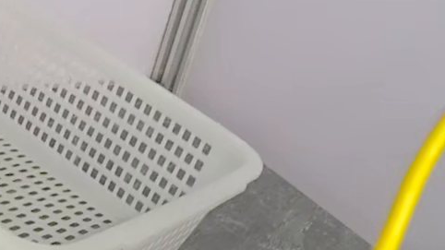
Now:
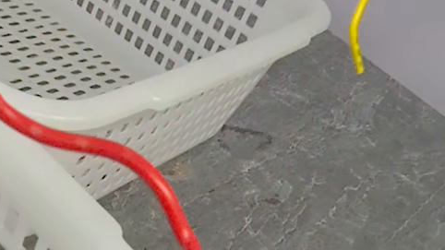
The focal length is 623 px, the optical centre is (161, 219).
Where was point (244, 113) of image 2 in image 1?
[193, 240]
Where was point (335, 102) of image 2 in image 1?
[271, 228]
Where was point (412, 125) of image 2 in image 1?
[336, 248]
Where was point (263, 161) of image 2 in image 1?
out of view
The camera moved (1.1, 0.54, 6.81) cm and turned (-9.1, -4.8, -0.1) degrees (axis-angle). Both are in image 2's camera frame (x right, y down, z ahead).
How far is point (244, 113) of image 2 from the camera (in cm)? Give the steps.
Same point in image 1: (193, 240)
Lens distortion: small, but non-square pixels can throw off triangulation
Depth by eye: about 48.4 cm
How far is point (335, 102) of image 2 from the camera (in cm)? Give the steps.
Same point in image 1: (271, 228)
Lens distortion: small, but non-square pixels can throw off triangulation
Depth by eye: about 53.8 cm
